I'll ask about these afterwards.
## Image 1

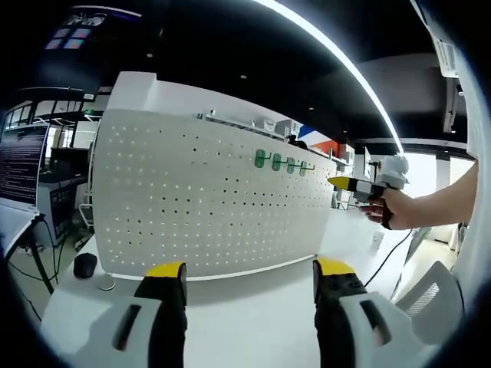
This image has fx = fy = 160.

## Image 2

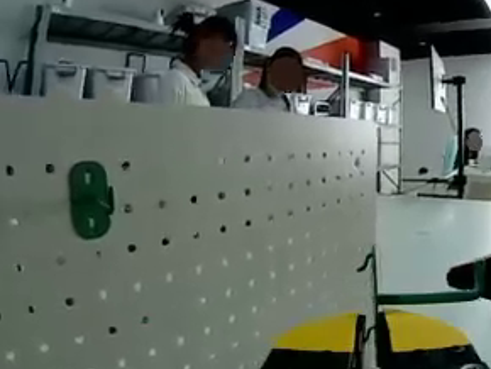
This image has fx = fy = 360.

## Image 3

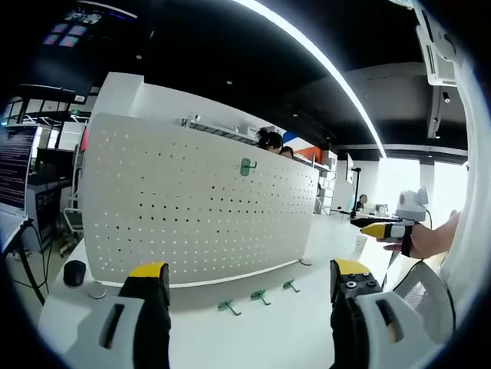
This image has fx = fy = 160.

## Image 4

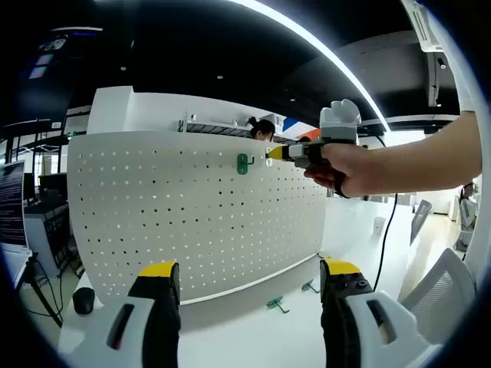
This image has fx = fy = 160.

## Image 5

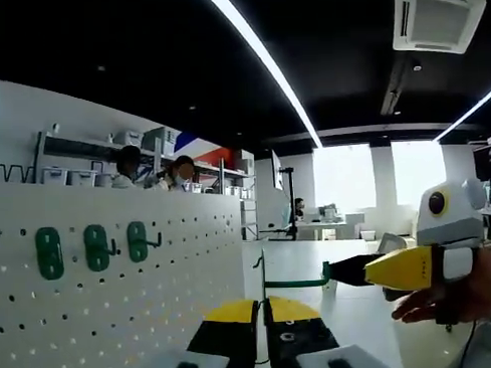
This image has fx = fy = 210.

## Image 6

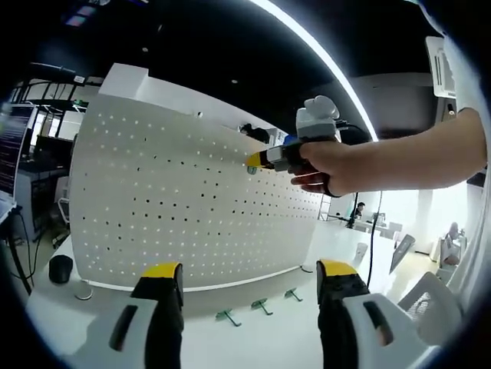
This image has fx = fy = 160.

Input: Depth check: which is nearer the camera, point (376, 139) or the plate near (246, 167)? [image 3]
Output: the plate near (246, 167)
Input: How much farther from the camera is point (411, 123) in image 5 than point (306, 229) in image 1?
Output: 3.300 m
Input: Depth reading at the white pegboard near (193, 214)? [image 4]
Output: ~0.293 m
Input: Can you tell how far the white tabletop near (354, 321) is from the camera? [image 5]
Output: ~0.452 m
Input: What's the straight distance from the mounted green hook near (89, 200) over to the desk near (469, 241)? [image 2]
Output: ~1.157 m
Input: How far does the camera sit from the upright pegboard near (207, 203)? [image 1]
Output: ~0.336 m
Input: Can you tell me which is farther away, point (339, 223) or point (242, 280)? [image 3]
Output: point (339, 223)
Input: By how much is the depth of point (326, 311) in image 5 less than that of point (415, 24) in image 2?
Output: 3.679 m
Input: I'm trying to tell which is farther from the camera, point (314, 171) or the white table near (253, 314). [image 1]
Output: point (314, 171)
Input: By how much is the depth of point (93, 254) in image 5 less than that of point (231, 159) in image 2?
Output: 0.120 m
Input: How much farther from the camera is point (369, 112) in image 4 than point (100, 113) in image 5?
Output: 0.951 m
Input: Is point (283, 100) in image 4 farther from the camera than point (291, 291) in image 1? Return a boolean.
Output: true
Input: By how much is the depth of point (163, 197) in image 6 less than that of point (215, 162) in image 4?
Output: 0.049 m
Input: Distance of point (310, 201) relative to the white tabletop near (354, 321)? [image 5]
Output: ~5.139 m
